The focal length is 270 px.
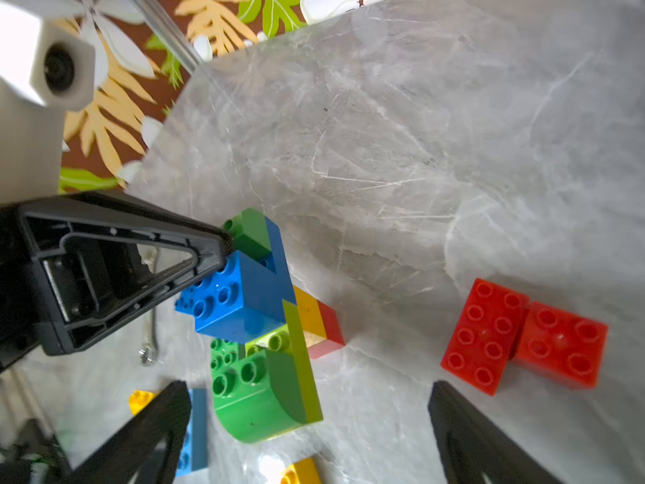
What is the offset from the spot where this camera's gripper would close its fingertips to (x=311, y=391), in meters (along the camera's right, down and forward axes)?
(-0.002, 0.025, 0.052)

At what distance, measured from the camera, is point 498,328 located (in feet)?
0.595

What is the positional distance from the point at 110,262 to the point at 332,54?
16.37 inches

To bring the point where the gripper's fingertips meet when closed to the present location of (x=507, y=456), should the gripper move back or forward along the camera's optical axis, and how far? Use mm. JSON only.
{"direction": "back", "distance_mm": 28}

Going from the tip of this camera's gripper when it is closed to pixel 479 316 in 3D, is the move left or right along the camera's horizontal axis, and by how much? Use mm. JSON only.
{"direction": "right", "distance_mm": 108}

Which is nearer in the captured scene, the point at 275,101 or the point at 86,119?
the point at 275,101

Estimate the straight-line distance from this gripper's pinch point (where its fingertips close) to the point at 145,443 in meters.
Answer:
0.050

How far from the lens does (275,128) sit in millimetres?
408

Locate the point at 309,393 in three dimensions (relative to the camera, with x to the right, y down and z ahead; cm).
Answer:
(-0.7, 7.5, 14.5)

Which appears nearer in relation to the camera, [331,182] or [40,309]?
[40,309]

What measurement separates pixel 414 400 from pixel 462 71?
305 millimetres

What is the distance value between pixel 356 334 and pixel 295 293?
7.6 centimetres

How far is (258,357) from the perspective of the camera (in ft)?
0.407

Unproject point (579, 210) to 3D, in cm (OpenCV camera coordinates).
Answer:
(18.2, -2.1, 20.5)

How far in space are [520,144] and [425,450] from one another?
0.775 feet

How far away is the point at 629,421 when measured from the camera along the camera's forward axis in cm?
15.7

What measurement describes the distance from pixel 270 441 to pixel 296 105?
395 millimetres

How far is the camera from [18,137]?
114 mm

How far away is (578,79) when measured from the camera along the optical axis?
0.242 metres

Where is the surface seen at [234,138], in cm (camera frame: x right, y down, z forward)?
(-15.0, -16.2, 45.0)

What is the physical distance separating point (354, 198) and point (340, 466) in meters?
0.219

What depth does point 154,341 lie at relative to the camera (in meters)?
0.341

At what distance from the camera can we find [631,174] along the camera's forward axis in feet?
0.657

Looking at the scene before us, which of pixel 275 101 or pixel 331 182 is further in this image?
pixel 275 101

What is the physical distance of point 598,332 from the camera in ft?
0.472

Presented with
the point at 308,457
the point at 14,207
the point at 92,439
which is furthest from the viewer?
the point at 92,439

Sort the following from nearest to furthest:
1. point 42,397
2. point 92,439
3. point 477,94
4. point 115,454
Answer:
point 115,454 → point 477,94 → point 92,439 → point 42,397
